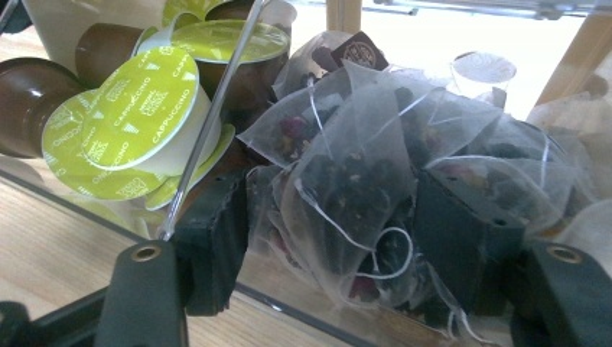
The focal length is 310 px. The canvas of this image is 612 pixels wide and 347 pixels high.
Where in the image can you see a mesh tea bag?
(361,188)

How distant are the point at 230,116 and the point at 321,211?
0.06 metres

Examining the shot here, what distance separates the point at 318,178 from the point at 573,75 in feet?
0.49

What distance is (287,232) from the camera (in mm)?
106

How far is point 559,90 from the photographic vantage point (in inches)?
6.51

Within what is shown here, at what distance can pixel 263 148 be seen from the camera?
124 millimetres

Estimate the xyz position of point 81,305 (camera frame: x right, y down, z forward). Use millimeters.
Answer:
(-44, 26, 62)

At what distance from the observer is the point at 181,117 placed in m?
0.10

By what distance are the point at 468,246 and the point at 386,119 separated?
57 mm

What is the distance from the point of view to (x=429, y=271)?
3.73 inches

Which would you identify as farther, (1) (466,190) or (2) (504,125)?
(2) (504,125)

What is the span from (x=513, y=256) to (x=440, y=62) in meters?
0.26

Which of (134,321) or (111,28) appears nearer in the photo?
(134,321)

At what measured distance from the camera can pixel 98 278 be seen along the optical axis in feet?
0.57

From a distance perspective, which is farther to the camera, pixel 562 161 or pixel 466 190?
pixel 562 161

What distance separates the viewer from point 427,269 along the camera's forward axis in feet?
0.32

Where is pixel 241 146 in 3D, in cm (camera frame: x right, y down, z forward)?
(-2.7, -1.1, 13.1)

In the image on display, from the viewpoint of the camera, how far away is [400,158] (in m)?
0.11
